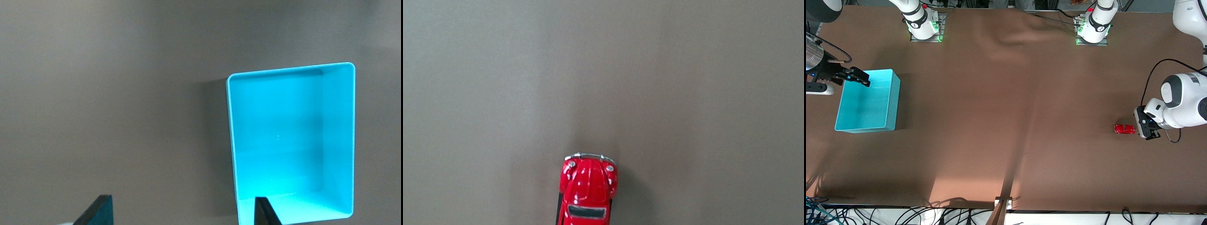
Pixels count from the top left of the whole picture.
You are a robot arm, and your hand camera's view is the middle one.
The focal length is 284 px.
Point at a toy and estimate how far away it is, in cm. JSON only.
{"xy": [585, 215], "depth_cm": 19.0}
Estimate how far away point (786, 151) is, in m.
0.24
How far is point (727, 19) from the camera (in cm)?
21.9
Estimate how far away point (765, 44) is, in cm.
22.4
